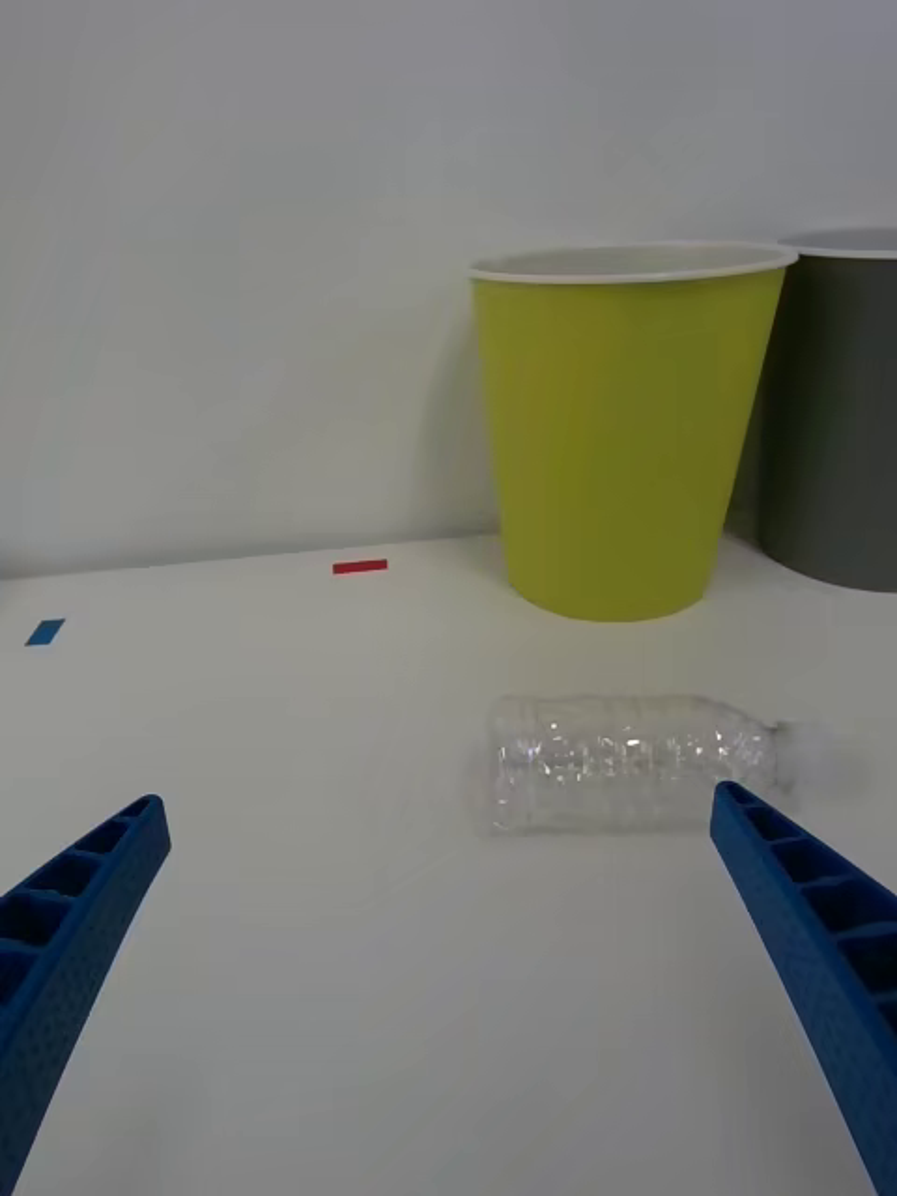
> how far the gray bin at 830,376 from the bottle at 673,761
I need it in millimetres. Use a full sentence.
The vector from the gray bin at 830,376 to the bottle at 673,761 has a length of 305 millimetres.
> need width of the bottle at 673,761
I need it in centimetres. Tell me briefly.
The estimated width of the bottle at 673,761 is 6.3 centimetres.
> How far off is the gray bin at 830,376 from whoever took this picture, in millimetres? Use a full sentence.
The gray bin at 830,376 has a depth from the camera of 484 millimetres.
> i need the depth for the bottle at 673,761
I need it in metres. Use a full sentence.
From the viewpoint of this photo, the bottle at 673,761 is 0.341 metres away.
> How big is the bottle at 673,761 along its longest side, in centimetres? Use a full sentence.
The maximum extent of the bottle at 673,761 is roughly 14.4 centimetres.
